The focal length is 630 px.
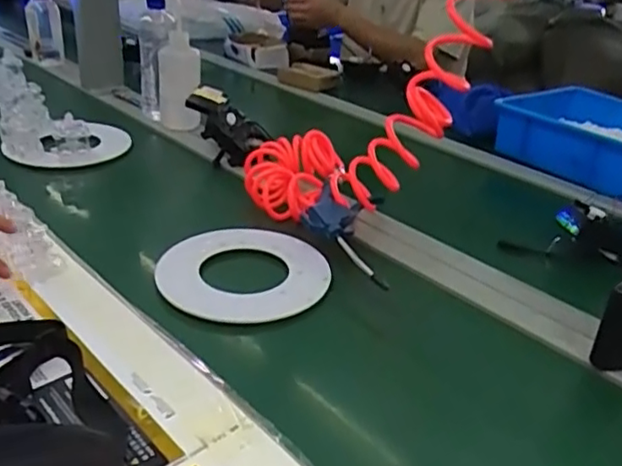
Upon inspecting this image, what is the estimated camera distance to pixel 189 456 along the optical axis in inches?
18.80

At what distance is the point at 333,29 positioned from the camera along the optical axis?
1.62 metres

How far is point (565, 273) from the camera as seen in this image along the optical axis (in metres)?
0.82

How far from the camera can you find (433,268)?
780mm

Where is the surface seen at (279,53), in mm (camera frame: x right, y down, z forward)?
(-76, -433, 1517)

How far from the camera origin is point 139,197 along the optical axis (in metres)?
1.01

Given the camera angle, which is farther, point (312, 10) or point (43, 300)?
point (312, 10)

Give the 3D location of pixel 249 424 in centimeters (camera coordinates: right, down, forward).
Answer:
(-4.9, 15.4, 50.8)

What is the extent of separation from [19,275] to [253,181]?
32.0 cm

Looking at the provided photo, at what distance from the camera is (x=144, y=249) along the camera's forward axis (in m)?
1.05

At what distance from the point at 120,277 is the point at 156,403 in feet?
1.88

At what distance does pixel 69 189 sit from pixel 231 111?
0.924ft

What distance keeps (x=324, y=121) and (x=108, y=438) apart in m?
1.08

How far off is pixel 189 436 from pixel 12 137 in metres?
0.72

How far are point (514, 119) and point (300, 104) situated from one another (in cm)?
50.3

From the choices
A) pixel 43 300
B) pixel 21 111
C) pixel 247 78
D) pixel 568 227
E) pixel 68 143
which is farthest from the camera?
pixel 247 78

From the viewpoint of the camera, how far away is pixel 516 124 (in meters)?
1.10

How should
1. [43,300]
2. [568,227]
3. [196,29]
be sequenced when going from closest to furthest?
[43,300], [568,227], [196,29]

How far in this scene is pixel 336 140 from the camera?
1467mm

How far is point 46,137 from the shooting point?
1.02 m

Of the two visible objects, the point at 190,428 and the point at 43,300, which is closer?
the point at 190,428

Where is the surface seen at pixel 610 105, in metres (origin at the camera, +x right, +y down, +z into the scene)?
(0.525, -0.223, 1.098)

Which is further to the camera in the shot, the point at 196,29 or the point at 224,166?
the point at 196,29
